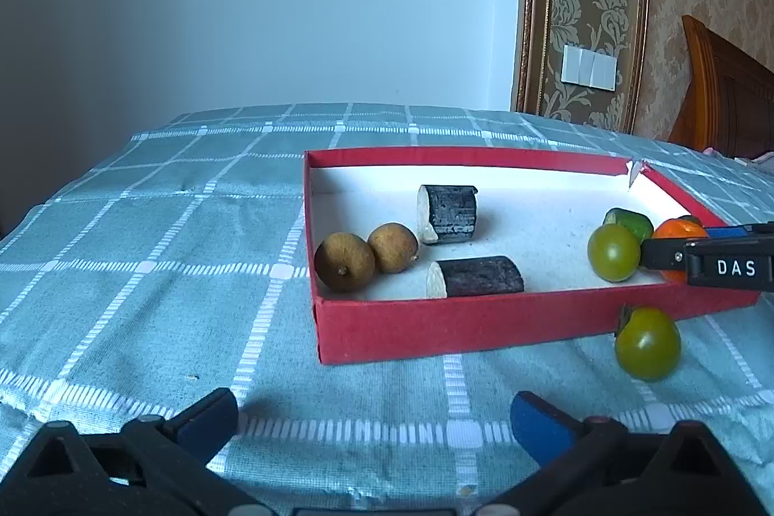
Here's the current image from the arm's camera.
Query: Suppose the brown kiwi-like fruit at 344,259 is moved to where the green tomato at 615,251 now sits. Which way does it go in the image, right or left?
A. left B. right
Result: B
Query: Spin the picture a full turn in its own plane. Which side of the green tomato at 615,251 is the brown kiwi-like fruit at 344,259 on then, right or left?
A. left B. right
Result: A
